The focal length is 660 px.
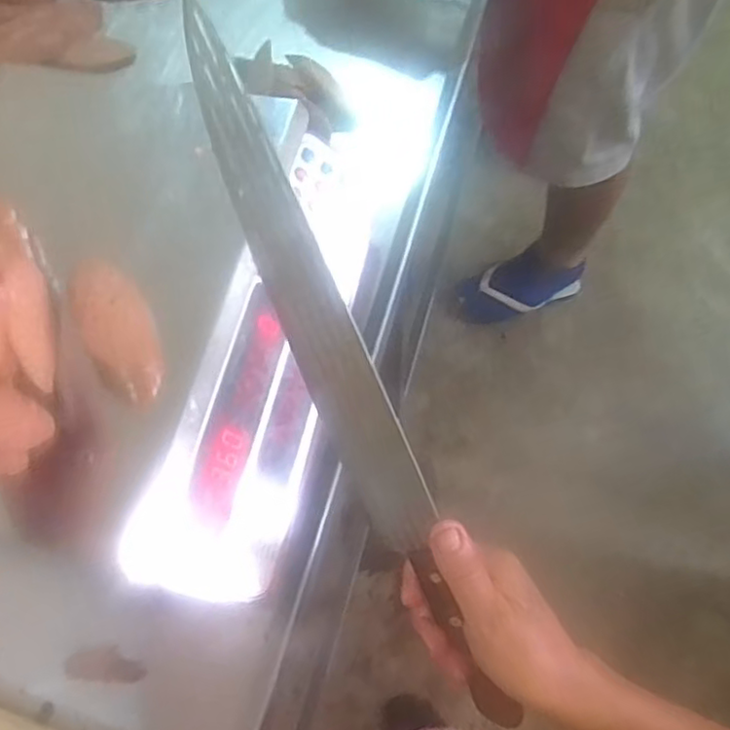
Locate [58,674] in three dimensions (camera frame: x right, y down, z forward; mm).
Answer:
(-213, 214, 446)

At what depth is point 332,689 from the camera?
3.905 feet

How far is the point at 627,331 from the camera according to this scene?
5.509 feet

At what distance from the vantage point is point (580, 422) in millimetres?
1544

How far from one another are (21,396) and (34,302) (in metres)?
0.064

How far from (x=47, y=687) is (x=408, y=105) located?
0.580 m

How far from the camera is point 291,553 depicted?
45.1 centimetres

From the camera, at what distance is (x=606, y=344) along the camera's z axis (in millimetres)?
1636

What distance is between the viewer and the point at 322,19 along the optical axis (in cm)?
70.0

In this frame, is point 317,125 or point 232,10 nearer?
point 317,125

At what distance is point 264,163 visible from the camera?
0.294 meters

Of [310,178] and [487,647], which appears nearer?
[487,647]

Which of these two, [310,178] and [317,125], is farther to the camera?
[317,125]

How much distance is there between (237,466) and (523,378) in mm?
1203

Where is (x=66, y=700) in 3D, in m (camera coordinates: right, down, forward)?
(-0.205, 0.229, 0.440)

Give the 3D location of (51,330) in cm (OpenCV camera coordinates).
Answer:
(-20.2, -2.2, 41.6)

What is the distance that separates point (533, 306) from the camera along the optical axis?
1.510 meters

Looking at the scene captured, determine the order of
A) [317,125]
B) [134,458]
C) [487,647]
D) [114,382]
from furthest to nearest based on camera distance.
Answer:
[317,125] > [134,458] > [114,382] > [487,647]

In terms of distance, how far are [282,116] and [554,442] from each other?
3.991 feet

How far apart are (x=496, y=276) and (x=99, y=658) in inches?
48.22

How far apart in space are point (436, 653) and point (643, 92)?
0.895 meters

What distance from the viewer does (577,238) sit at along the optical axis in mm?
1401

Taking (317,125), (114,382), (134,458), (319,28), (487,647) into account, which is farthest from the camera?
(319,28)
